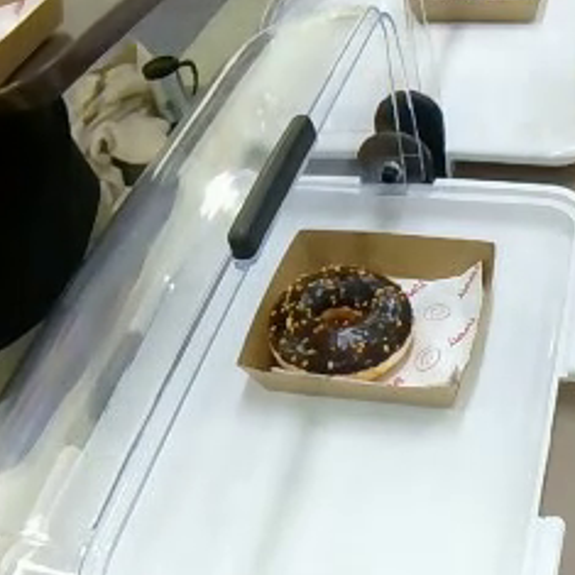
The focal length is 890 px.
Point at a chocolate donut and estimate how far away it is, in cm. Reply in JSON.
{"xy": [343, 319], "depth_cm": 56.2}
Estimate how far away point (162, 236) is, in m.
0.385
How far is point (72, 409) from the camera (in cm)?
33.4
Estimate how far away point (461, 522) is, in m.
0.484
